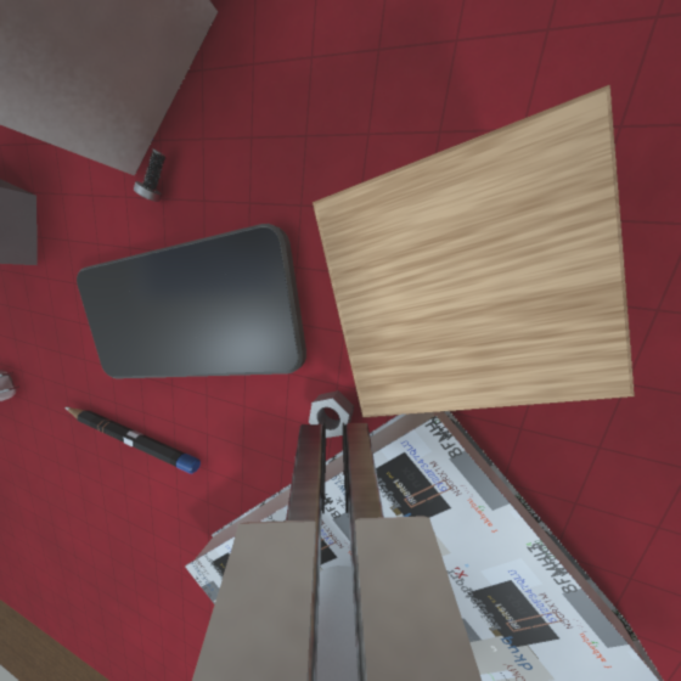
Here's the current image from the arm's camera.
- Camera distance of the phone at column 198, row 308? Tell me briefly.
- Looks like 13.8 cm.
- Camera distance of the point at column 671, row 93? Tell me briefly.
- Looks like 7.8 cm.
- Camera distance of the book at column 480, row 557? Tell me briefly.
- Looks like 10.2 cm.
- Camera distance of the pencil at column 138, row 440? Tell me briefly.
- Looks like 17.8 cm.
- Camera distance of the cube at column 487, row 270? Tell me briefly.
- Looks like 5.3 cm.
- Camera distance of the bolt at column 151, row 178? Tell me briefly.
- Looks like 13.1 cm.
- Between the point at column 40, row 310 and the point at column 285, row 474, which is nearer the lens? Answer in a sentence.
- That would be the point at column 285, row 474.
